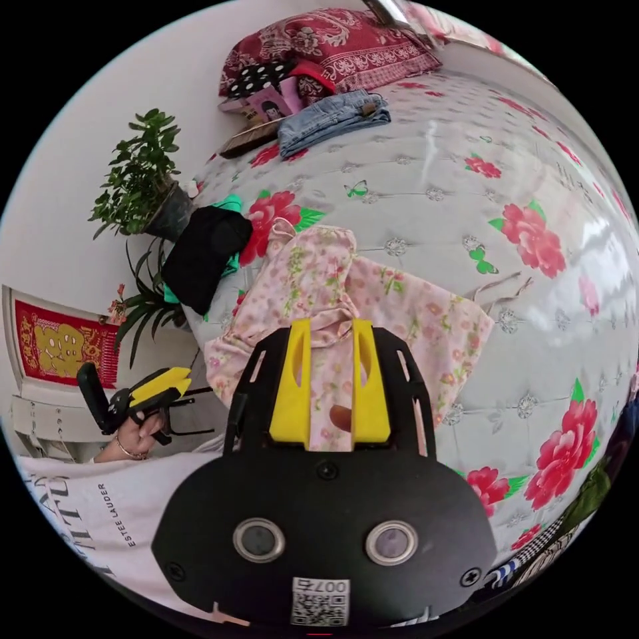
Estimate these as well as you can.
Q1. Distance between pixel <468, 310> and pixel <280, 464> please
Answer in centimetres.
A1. Somewhere around 24.4 cm.

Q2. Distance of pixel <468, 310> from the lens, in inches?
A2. Maybe 7.2 in.

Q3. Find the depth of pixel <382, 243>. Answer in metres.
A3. Roughly 0.266 m.

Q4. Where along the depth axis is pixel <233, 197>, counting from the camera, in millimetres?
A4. Somewhere near 418 mm.

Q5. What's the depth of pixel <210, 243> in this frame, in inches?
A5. Around 13.2 in.

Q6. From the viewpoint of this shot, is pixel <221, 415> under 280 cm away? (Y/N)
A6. Y

